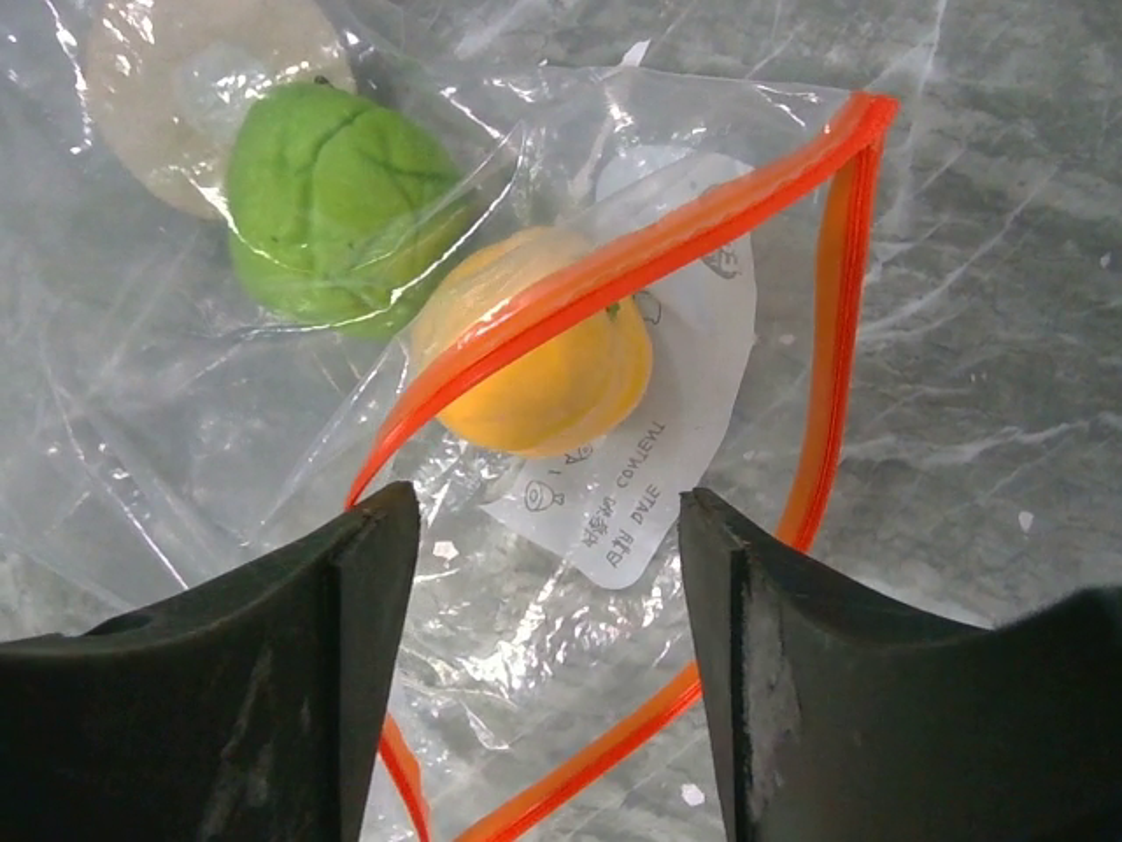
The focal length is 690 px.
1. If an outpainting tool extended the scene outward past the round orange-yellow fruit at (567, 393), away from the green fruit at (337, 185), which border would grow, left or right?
right
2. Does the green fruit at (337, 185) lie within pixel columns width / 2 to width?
no
